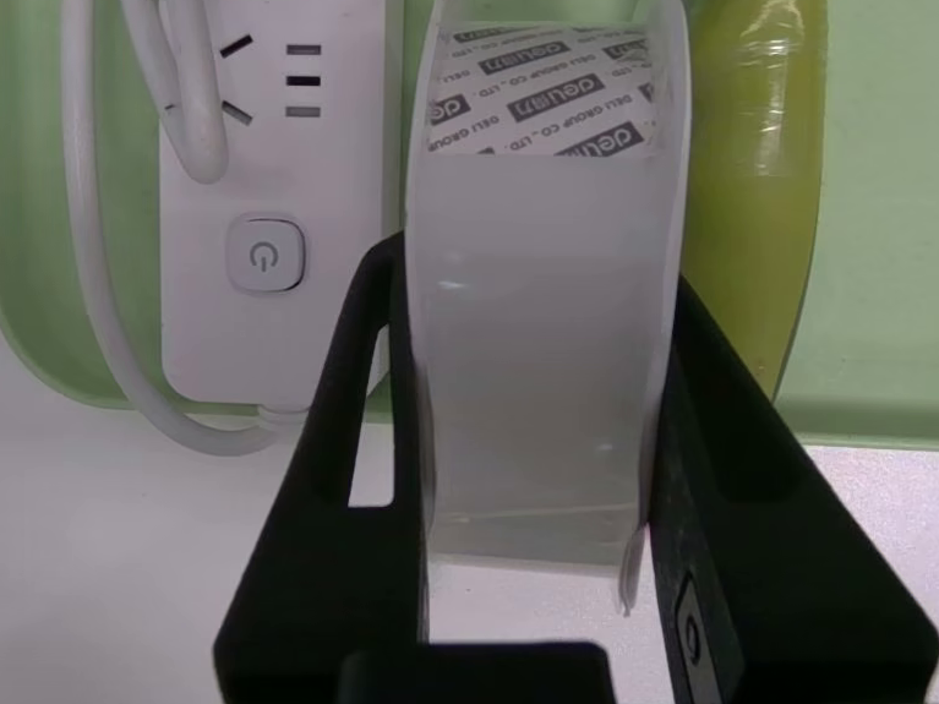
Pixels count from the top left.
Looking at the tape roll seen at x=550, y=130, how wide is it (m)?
roughly 0.04 m

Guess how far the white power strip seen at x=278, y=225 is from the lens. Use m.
0.16 m, roughly.

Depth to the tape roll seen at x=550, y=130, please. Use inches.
Around 5 in.

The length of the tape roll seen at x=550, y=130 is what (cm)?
Maybe 10 cm.

